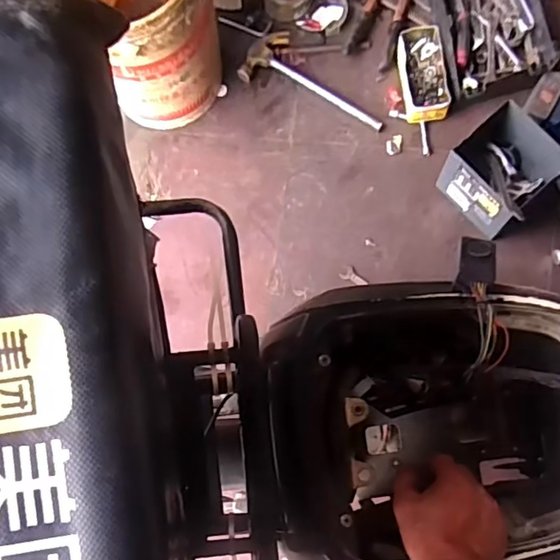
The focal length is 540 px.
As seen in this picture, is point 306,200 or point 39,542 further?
point 306,200

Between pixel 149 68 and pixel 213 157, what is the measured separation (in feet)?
0.86

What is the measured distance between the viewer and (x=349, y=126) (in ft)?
4.39

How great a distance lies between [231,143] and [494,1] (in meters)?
0.65

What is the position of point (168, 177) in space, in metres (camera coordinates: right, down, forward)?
(-0.269, -0.227, 1.364)

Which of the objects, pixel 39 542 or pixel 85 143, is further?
pixel 85 143

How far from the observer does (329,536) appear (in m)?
0.47

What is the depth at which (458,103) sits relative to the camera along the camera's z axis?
130.3cm

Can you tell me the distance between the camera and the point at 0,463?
8.34 inches

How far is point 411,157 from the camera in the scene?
1309 millimetres

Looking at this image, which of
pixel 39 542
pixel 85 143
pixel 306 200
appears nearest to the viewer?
pixel 39 542

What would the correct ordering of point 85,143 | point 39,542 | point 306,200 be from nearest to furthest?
point 39,542, point 85,143, point 306,200

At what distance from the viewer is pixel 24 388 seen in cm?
22.3

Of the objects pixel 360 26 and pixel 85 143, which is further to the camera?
pixel 360 26

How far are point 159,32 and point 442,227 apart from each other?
69.1 centimetres

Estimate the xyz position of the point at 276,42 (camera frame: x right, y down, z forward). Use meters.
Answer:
(-0.012, -0.524, 1.393)

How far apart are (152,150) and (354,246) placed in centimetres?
54.2

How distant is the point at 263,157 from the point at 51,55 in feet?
3.63

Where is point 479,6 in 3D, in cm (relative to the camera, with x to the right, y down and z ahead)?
(43.6, -57.6, 135.5)

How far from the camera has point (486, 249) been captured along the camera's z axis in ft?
1.76

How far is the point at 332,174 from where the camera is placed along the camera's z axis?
1.32 metres

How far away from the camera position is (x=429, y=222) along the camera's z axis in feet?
4.18

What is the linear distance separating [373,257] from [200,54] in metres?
0.56
